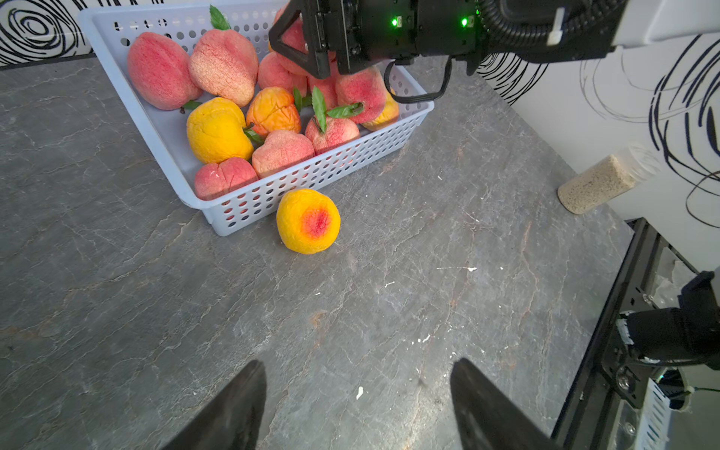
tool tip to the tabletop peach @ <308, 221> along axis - 16.9 centimeters
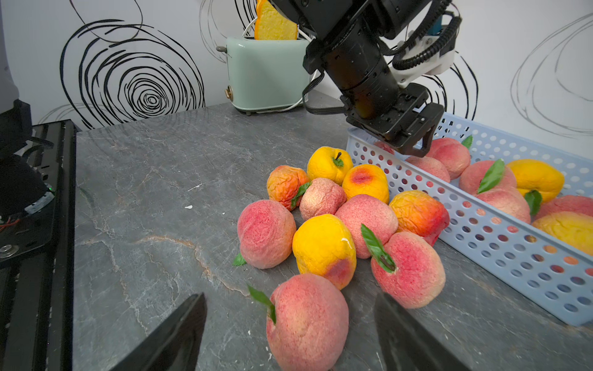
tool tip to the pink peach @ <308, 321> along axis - 3.3 centimeters
